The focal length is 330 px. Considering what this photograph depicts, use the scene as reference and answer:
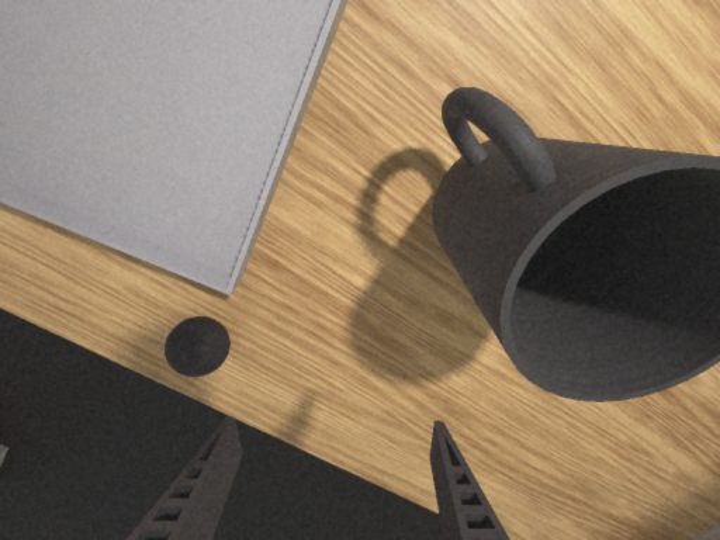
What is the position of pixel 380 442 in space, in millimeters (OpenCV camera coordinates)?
(18, 152, 287)

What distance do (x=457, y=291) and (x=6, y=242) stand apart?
0.298 metres

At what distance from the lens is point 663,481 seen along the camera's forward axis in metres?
0.307

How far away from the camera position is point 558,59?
0.166m

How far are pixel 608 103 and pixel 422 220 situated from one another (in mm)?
114

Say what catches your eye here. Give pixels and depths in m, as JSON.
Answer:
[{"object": "tray", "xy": [158, 120], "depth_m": 0.177}, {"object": "ball", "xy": [197, 346], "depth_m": 0.202}, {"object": "mug", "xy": [599, 269], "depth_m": 0.164}]

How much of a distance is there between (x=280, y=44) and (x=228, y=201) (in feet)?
0.289

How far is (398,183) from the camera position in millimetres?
193

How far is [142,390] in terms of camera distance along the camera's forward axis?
1.520 m

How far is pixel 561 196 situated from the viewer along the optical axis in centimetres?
9.2

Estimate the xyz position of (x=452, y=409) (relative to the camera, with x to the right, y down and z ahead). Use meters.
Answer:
(0.076, 0.116, 0.270)

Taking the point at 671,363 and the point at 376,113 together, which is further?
the point at 376,113

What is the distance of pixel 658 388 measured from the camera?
0.374ft

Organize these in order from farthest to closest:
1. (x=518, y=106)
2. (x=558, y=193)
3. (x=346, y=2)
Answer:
1. (x=518, y=106)
2. (x=346, y=2)
3. (x=558, y=193)

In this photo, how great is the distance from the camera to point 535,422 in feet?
0.904

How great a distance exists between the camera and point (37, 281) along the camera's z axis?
8.79 inches

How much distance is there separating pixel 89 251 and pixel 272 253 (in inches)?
4.71

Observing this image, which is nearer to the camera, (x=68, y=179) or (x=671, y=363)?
(x=671, y=363)
